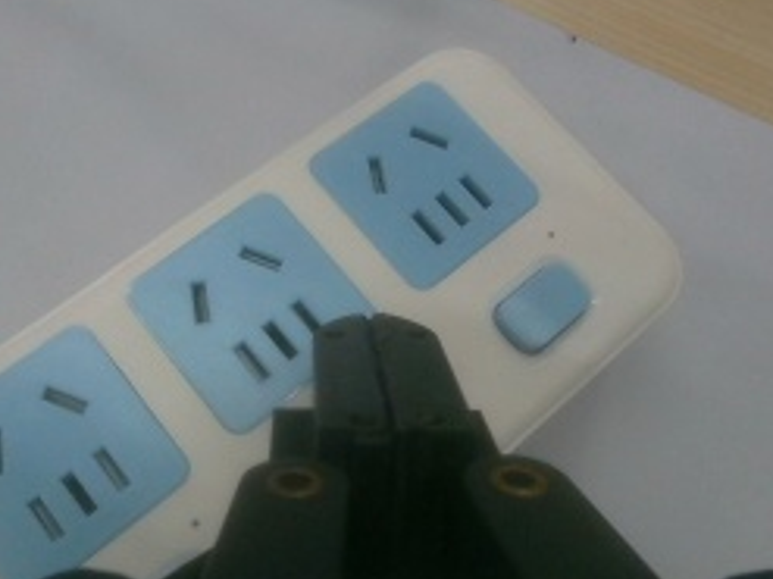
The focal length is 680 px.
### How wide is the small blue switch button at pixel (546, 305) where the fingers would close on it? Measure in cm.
Just about 1.1 centimeters.

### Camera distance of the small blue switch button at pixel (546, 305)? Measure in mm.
About 125 millimeters from the camera.

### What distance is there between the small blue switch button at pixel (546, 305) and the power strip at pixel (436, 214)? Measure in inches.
I get 1.0 inches.

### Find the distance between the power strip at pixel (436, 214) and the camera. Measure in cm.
It's about 13.0 centimeters away.

